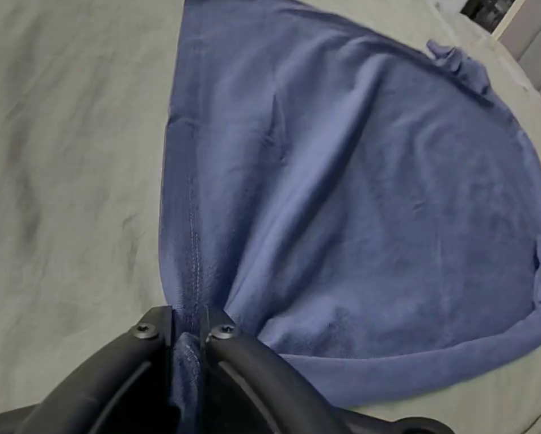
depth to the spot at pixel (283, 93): 27.6 centimeters.
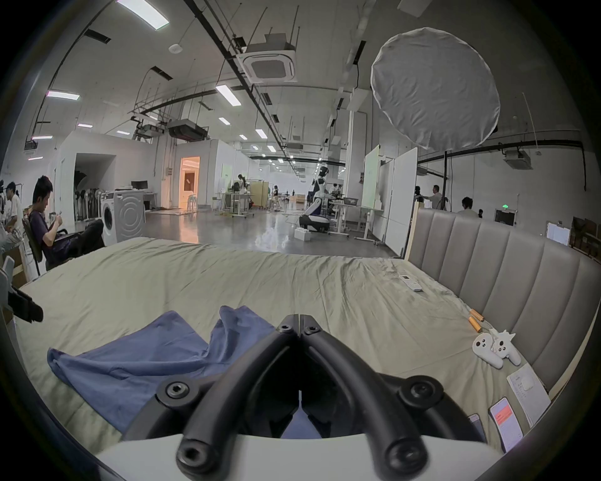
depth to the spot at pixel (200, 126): 567.8 centimeters.
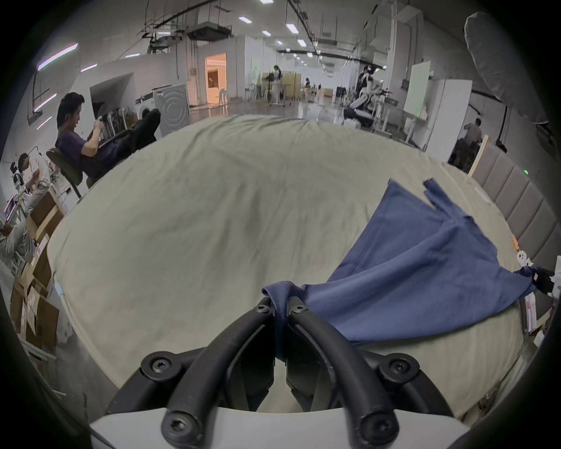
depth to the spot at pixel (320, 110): 407.6 centimeters.
